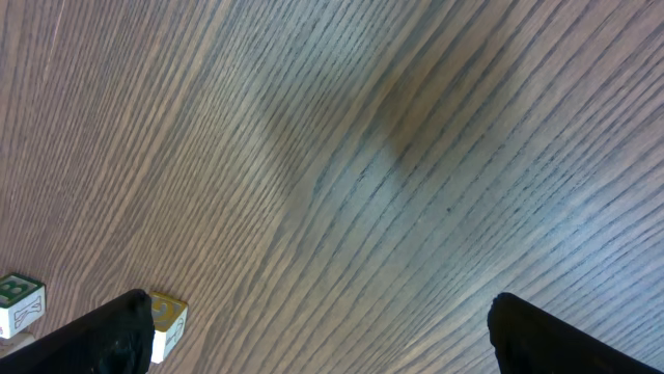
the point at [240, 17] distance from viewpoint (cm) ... 17.6
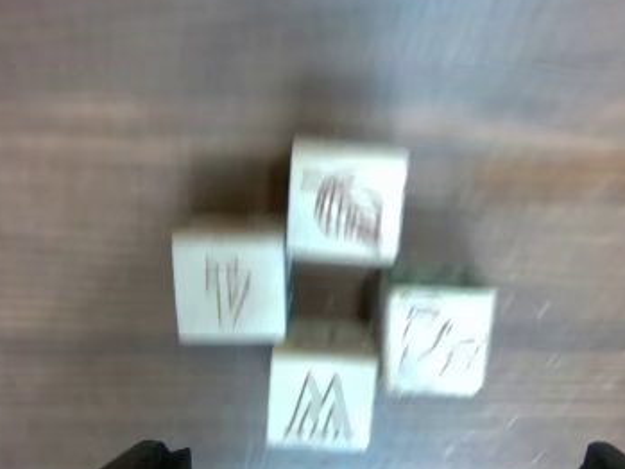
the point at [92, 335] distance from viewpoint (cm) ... 19.6
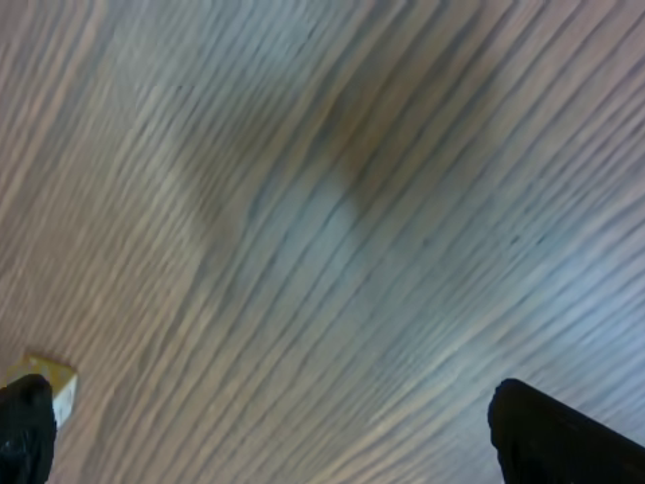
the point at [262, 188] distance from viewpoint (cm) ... 18.8
